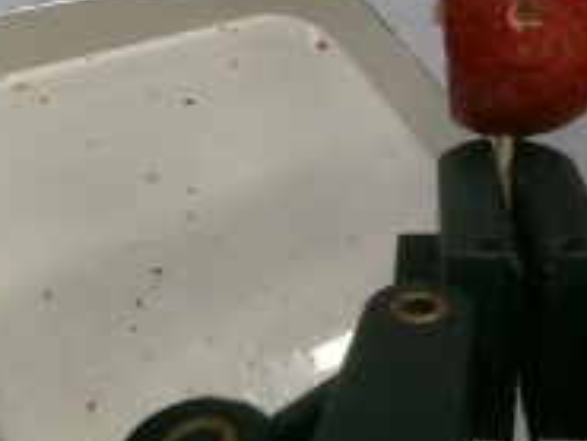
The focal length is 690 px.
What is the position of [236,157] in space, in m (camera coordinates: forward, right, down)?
(0.207, -0.016, -0.019)

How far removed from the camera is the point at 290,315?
0.182 meters

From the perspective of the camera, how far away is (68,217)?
7.43 inches

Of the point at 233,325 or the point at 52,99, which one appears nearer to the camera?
the point at 233,325

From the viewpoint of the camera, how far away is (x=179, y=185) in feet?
0.651

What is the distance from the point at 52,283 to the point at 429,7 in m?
0.173

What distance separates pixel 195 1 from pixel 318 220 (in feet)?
0.282

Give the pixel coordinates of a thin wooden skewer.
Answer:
(502,160)

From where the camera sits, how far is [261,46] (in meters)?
0.234

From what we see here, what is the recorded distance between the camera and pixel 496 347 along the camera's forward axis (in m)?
0.076

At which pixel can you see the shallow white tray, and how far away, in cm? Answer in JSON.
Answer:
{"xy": [96, 239], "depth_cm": 18.6}

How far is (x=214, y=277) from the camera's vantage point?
0.606 feet

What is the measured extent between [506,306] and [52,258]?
134 mm

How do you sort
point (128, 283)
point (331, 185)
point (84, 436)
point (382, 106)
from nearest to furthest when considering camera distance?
point (84, 436)
point (128, 283)
point (331, 185)
point (382, 106)

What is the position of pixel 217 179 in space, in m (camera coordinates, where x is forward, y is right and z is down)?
(0.202, -0.020, -0.012)

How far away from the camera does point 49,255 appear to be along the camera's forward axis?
18.2 cm

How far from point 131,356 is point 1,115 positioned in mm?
80

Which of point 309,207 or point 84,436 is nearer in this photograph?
point 84,436

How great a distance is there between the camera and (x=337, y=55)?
0.238m
